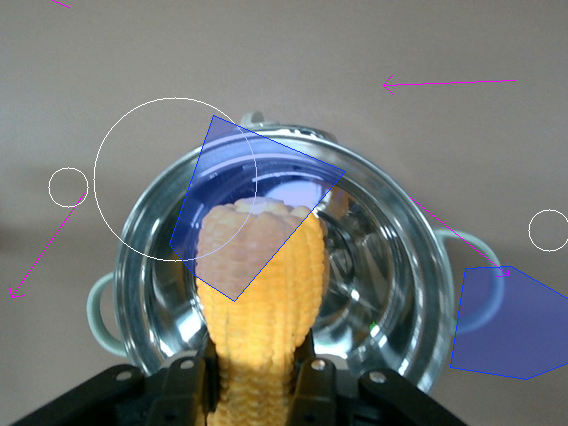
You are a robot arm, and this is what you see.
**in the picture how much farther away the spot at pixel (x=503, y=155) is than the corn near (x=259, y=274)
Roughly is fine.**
Approx. 21 centimeters

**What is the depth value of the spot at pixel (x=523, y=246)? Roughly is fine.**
Approx. 33 centimeters

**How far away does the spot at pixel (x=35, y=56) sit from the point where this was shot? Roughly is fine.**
Approx. 40 centimeters

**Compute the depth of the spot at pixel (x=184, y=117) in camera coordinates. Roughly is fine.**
Approx. 38 centimeters

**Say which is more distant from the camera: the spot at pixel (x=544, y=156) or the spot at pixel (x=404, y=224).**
The spot at pixel (x=544, y=156)

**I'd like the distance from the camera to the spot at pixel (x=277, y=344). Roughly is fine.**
Approx. 13 centimeters

